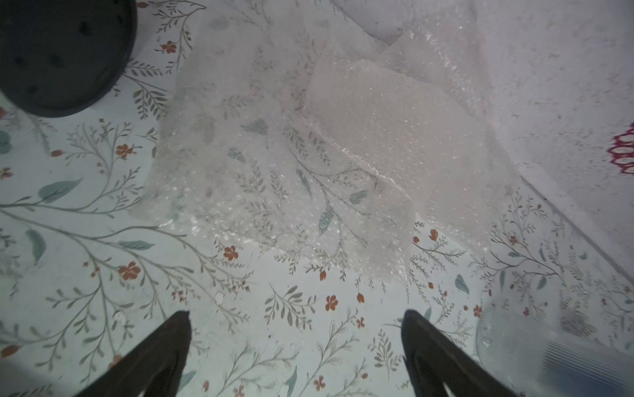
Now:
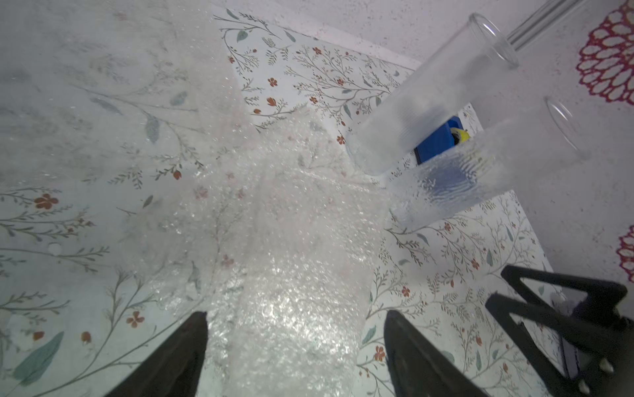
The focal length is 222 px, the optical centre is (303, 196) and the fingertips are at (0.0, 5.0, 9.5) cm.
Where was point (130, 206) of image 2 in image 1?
[278, 288]
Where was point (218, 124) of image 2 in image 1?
[380, 238]
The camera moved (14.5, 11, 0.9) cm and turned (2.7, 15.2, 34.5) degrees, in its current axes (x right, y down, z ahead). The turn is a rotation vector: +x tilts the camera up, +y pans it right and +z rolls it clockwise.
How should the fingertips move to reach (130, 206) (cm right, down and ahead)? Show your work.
Match in image 1: (278, 288)
Lens distortion: small
With the camera's turn undone = (278, 288) rotated by (-2.7, -15.2, -34.5) degrees = (283, 319)
Disparity in x = 283 - 130 = 153 px
Pixels from centre = 283 - 303 = -20 px
Depth = (focal length * move right - pixels from centre * move ahead) / disparity = (222 * 14.5 - (-20) * 0.9) / 153 = (3219 - (-18)) / 153 = 3237 / 153 = 21.2 cm
Right of the camera = (x - centre x) * depth / focal length = (130 - 303) * 21.2 / 222 = -16.5 cm
Down from the camera = (y - centre y) * depth / focal length = (206 - 196) * 21.2 / 222 = 1.0 cm
From the fingertips = (right, down, depth) - fingertips = (-16.5, 1.0, 21.2) - (0.0, 5.0, 9.5) = (-16.5, -4.0, 11.7) cm
Would closing now pinch that exact spot? no
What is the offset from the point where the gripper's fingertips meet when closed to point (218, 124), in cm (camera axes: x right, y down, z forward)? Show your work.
Match in image 1: (380, 238)
Lens distortion: small
With the camera's turn undone = (380, 238) rotated by (-2.7, -15.2, -34.5) degrees = (334, 214)
Disparity in x = 334 - 218 = 116 px
Pixels from centre = 334 - 303 = 31 px
Depth = (focal length * move right - pixels from centre * move ahead) / disparity = (222 * 14.5 - 31 * 0.9) / 116 = (3219 - 27.9) / 116 = 3191.1 / 116 = 27.5 cm
Right of the camera: about -10.5 cm
Down from the camera: about -8.4 cm
From the fingertips = (right, down, depth) - fingertips = (-10.5, -8.4, 27.5) - (0.0, 5.0, 9.5) = (-10.5, -13.4, 18.0) cm
Would closing now pinch that exact spot? no
